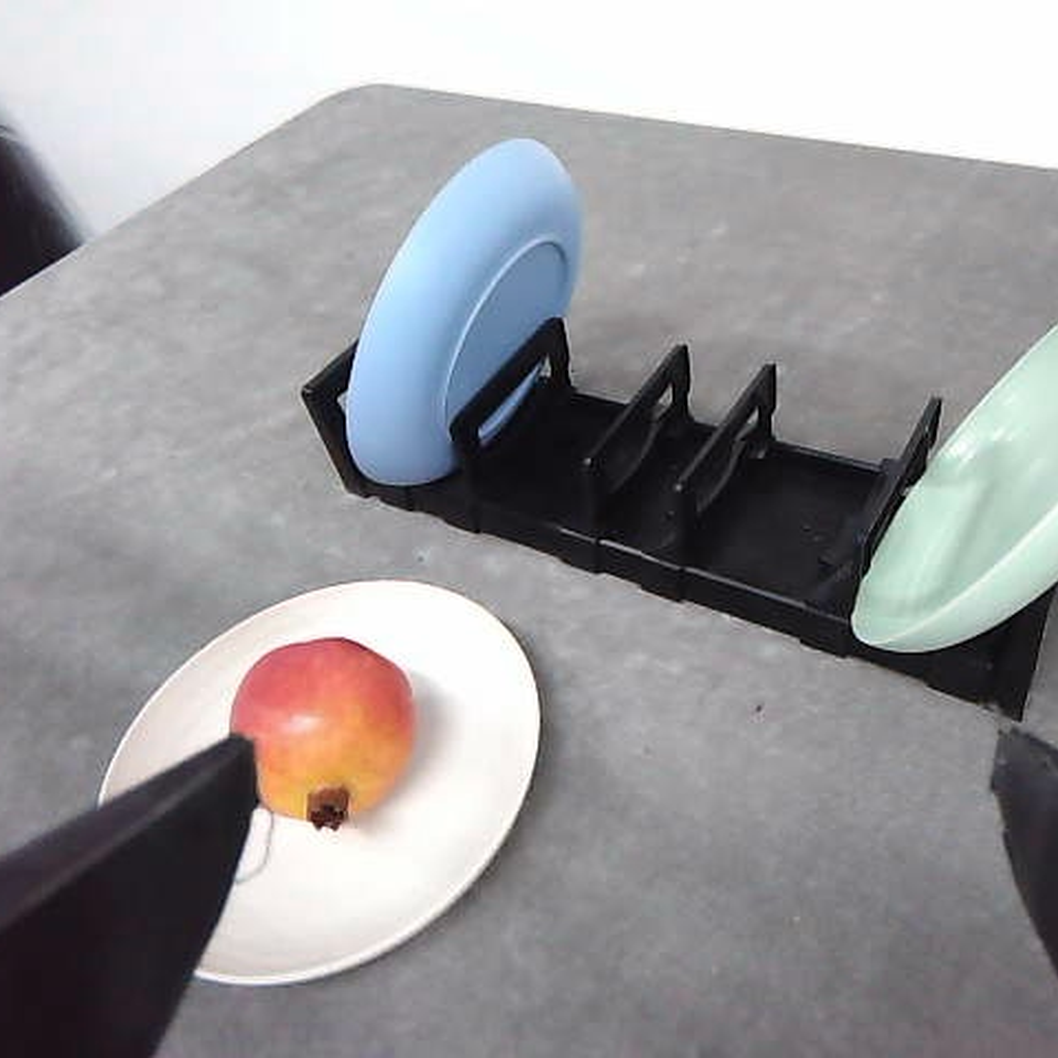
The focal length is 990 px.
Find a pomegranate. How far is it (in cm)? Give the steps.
Position in the image: (325, 730)
Edges: (292, 644), (365, 810)
Apparent size = sqrt((365 - 292)**2 + (810 - 644)**2) = 181 px
Real size ~ 7.8 cm
Depth = focal length * real size / apparent size = 990 * 7.8 / 181 = 42.7 cm
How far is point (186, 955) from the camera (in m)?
0.10
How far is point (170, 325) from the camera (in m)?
0.78
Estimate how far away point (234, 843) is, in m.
0.10
